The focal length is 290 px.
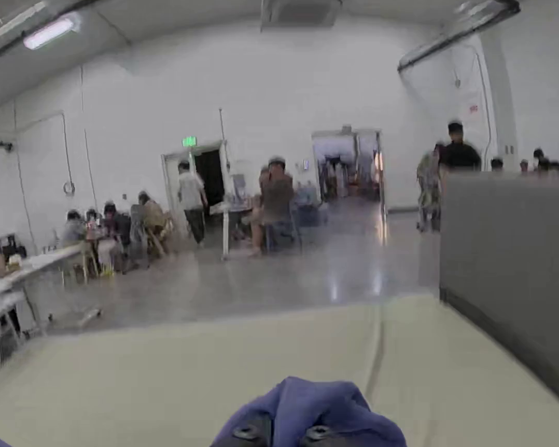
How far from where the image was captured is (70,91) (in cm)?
610.6

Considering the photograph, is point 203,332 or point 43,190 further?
point 43,190

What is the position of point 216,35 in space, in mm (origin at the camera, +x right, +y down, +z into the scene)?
(-1475, -4660, 6280)

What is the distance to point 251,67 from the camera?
644.8cm

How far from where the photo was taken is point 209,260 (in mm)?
4299

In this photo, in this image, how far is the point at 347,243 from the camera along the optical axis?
14.489ft

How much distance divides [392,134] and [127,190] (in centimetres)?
648.9

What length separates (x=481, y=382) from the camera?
546 millimetres

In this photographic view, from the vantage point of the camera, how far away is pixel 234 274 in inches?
136.52

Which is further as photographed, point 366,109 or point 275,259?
point 366,109

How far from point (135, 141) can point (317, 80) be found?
444.5 centimetres

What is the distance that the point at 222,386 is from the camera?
27.49 inches

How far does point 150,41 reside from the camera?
6.17 meters

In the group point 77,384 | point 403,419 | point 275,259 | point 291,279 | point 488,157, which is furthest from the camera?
point 488,157

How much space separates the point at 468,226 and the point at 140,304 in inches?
116.30

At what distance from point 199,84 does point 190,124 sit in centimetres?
99.9

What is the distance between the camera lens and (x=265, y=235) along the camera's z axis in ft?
13.94

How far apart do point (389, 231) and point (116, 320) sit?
14.711 ft

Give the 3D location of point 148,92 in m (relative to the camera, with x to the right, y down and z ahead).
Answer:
(-3.079, -3.279, 6.340)

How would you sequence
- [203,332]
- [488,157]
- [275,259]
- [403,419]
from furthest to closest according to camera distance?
[488,157] > [275,259] > [203,332] > [403,419]

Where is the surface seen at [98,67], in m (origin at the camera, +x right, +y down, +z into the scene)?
(-4.493, -4.249, 6.113)

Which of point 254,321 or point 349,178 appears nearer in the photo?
point 254,321

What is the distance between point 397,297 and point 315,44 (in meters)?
7.08
